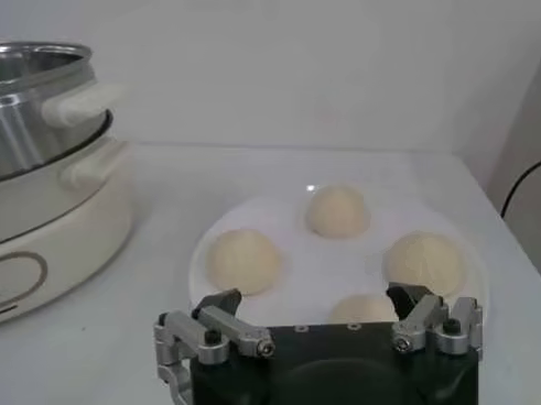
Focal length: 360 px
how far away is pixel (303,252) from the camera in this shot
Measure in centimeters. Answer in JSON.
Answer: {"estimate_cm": 43.1}
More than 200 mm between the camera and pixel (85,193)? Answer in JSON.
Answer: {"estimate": true}
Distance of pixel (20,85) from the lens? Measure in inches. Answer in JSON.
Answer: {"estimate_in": 12.5}
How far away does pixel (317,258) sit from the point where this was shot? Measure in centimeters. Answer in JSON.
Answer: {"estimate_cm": 42.2}
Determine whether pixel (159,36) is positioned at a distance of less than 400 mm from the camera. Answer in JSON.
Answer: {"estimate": false}
